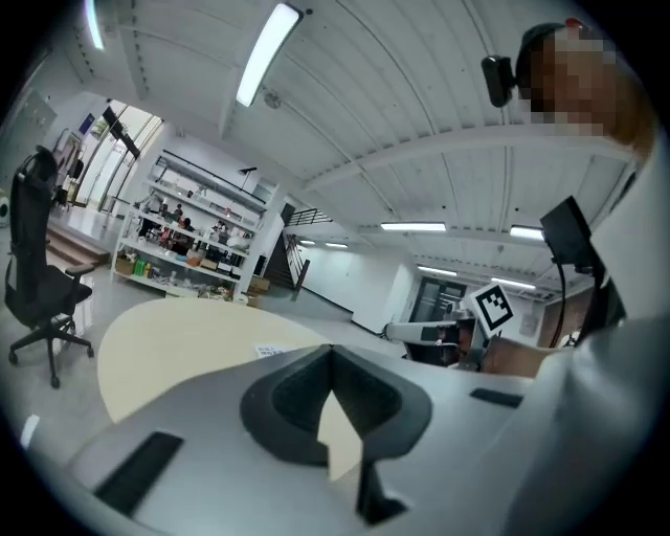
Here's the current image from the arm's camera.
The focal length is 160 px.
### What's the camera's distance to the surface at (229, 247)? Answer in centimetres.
Approximately 213.7 cm

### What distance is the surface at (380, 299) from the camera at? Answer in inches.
Approximately 184.9 in

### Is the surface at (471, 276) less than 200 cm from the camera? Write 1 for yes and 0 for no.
0

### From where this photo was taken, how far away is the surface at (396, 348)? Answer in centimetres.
Approximately 383.0 cm

